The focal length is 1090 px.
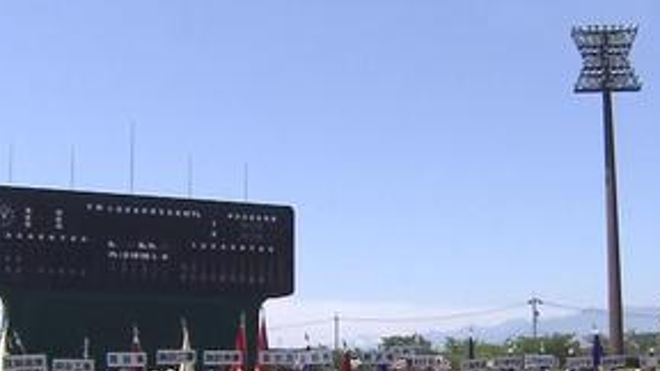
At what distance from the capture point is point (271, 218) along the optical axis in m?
44.2

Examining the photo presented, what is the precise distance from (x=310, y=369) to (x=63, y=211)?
15843 mm

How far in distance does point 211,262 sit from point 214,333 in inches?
110

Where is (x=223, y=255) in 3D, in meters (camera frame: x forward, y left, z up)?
(42.90, 4.18, -2.76)

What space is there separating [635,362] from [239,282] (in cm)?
1572

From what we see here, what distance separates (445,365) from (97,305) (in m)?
16.3

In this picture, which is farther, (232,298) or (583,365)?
(232,298)

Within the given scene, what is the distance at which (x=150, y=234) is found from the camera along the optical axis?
1646 inches

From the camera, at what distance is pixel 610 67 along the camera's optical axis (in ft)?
229

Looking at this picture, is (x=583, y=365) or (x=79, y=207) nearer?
(x=583, y=365)

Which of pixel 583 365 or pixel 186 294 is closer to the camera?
pixel 583 365

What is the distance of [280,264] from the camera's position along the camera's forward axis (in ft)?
144

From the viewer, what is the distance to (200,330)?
42.5 metres

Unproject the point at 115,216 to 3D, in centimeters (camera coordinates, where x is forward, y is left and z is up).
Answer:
(4126, 803, -118)

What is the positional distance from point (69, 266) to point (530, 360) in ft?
62.3

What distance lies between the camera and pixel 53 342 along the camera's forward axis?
3919 centimetres

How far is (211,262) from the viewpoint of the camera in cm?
4265

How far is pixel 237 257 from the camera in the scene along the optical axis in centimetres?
4306

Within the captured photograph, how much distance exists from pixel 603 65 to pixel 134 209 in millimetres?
38657

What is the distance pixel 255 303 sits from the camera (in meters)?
43.0

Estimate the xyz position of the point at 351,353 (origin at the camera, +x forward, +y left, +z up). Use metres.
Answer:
(26.67, -0.54, -4.15)
